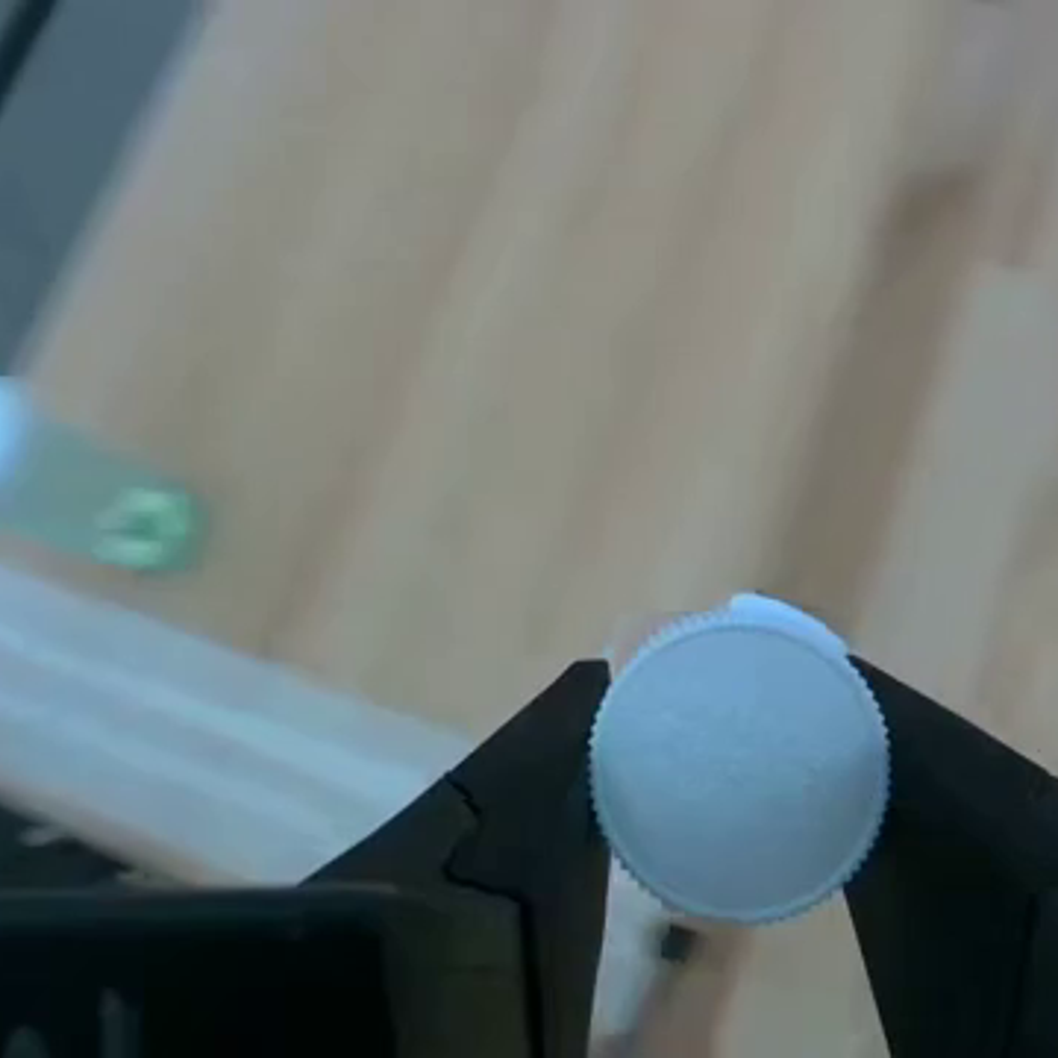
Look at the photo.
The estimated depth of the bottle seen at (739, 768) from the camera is 8cm.
